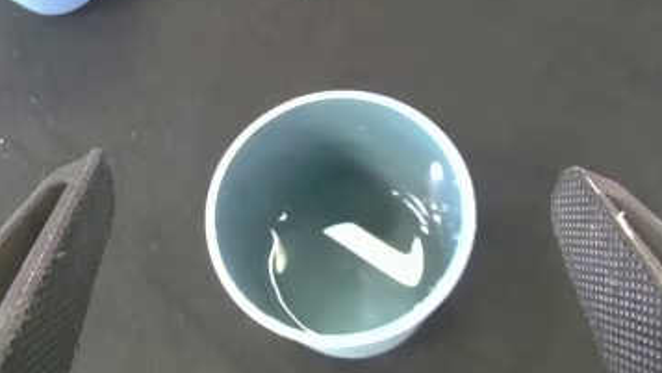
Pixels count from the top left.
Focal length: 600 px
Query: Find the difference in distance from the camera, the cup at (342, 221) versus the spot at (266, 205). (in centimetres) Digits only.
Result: 4.5
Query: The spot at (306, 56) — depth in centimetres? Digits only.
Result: 29.2
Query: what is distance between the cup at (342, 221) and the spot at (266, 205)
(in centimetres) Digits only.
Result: 5.4
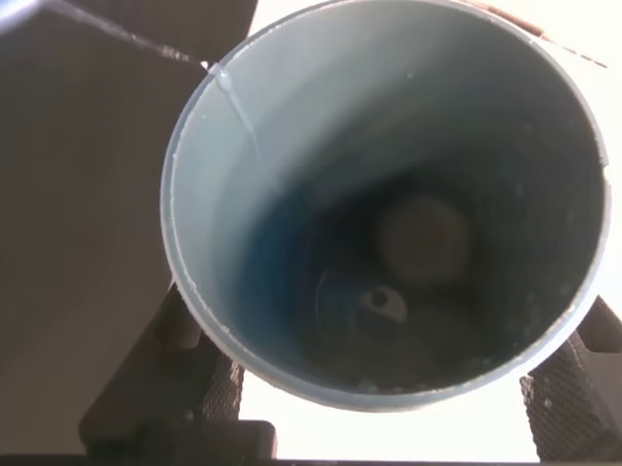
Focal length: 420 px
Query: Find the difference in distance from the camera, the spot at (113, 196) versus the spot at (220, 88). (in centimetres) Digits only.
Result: 22.3
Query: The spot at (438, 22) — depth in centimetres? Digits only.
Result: 8.1
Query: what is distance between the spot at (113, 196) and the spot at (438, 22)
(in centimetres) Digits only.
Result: 27.9
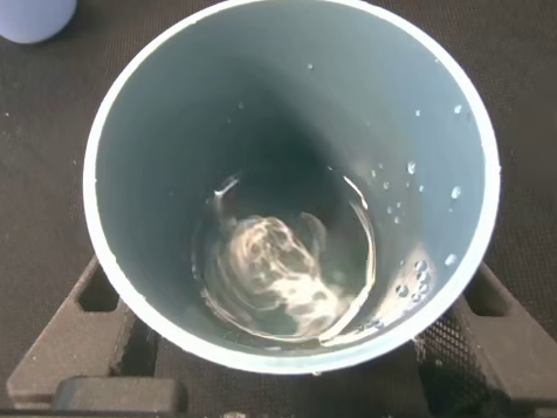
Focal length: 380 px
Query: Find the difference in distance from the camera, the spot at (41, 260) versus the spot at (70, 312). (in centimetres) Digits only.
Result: 8.4
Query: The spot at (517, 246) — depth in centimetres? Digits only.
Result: 15.7
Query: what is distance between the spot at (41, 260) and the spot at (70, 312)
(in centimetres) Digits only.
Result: 10.4
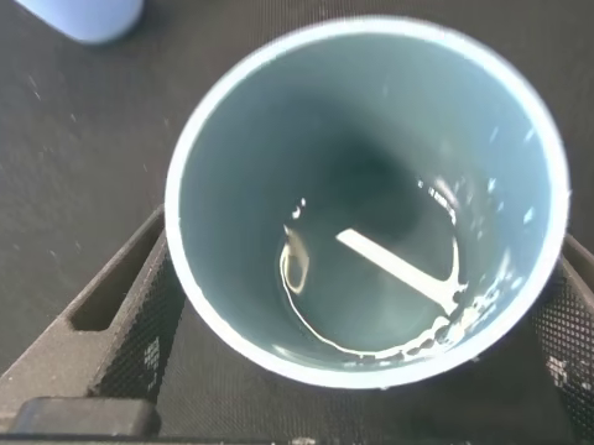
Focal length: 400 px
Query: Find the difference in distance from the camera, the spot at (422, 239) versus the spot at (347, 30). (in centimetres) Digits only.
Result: 6.6
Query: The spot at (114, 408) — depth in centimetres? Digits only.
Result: 6.6
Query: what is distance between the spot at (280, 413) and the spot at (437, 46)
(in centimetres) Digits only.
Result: 13.8
